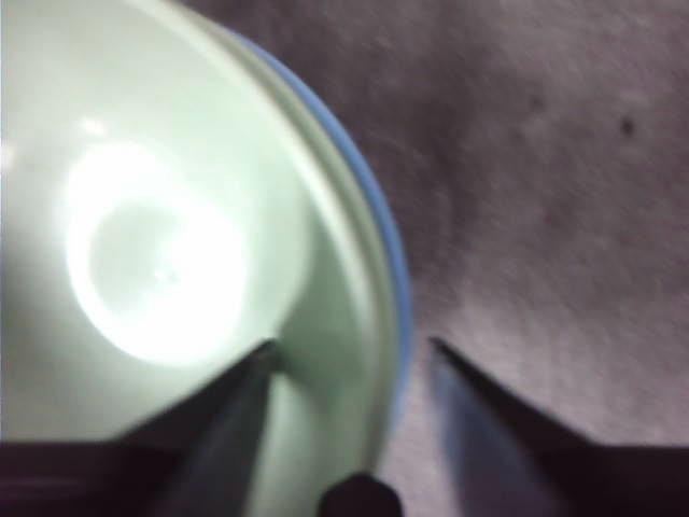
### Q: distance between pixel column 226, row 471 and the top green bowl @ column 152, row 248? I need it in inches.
about 2.9 inches

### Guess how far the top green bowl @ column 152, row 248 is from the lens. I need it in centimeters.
about 14.2 centimeters

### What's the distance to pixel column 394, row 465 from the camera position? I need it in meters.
about 0.170 meters

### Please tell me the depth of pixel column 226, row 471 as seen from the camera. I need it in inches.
about 3.6 inches

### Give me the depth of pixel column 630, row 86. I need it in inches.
about 5.1 inches

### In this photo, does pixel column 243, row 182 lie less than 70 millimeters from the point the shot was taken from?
no

